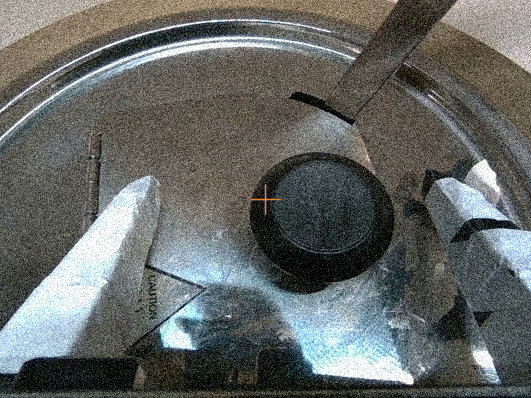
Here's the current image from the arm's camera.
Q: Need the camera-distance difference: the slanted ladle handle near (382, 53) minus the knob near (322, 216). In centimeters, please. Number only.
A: 2.4
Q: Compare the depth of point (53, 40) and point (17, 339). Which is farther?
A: point (53, 40)
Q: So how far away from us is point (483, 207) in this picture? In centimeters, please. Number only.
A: 9.9
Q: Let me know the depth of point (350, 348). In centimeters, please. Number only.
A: 10.6
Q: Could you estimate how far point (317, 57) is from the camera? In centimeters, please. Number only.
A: 16.5
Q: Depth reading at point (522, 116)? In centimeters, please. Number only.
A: 14.5
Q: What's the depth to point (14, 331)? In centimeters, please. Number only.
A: 6.5
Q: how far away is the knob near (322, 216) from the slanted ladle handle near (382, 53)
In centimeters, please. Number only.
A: 6.6
